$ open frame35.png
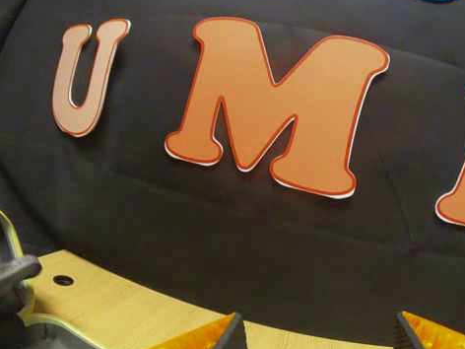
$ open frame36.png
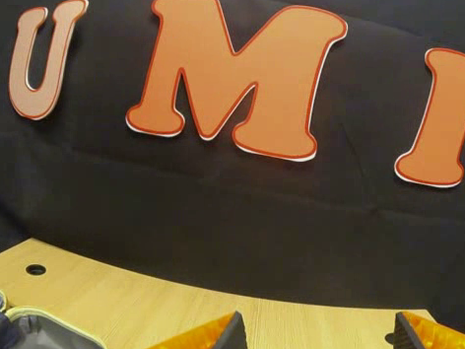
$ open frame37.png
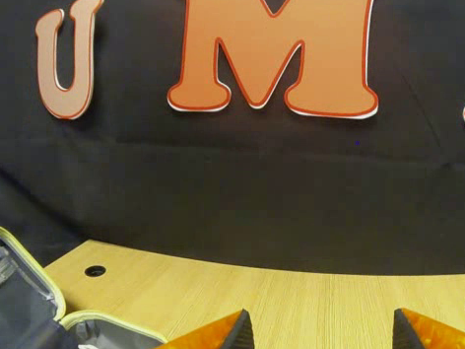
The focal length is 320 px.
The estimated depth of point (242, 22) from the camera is 426 millimeters.
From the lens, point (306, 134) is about 468 millimeters away.
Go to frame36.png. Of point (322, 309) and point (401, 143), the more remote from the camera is point (322, 309).
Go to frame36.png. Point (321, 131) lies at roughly 489 millimeters from the camera.
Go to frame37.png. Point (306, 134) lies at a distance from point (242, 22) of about 220 millimeters.
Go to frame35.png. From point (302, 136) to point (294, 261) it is 245 millimeters.
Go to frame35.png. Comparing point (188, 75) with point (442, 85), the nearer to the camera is point (442, 85).
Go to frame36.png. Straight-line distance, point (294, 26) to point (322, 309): 629 millimeters.
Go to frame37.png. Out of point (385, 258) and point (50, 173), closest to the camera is point (385, 258).
